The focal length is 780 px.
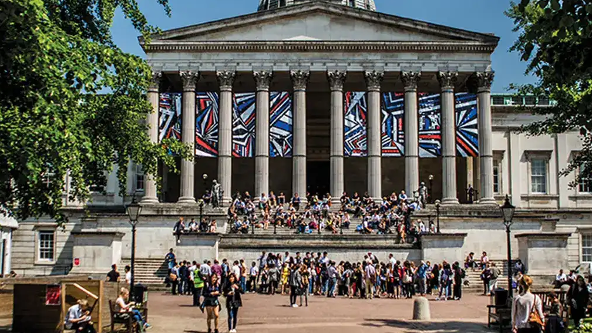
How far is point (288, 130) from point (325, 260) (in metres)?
17.5

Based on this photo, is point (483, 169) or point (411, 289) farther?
point (483, 169)

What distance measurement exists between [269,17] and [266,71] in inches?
145

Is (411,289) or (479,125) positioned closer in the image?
(411,289)

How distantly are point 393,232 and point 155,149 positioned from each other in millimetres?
21721

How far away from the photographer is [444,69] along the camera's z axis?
51.4 metres

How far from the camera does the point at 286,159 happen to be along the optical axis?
193ft

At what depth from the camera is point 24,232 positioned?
51.2 metres

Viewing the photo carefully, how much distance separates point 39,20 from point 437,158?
147 feet

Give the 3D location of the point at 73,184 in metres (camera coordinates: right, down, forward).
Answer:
(-6.00, 0.47, 21.20)

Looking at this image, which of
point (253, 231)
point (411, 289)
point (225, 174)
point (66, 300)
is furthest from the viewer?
point (225, 174)

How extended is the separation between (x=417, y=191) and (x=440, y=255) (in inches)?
467

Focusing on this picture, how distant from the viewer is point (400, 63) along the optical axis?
5160 centimetres

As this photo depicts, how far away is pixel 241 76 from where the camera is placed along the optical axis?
5295cm

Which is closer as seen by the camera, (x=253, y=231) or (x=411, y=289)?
(x=411, y=289)

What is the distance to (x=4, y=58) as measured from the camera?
41.8 feet

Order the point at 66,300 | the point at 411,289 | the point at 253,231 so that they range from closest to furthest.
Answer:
1. the point at 66,300
2. the point at 411,289
3. the point at 253,231

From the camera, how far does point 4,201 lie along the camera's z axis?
18628mm

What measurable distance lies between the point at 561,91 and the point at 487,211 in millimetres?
19985

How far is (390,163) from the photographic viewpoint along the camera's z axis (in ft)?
191

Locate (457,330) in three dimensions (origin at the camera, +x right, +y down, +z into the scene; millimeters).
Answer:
(4566, 4624, 21859)

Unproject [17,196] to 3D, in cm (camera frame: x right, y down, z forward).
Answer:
(-688, 74, 1950)

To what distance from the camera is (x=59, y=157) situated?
53.1 feet
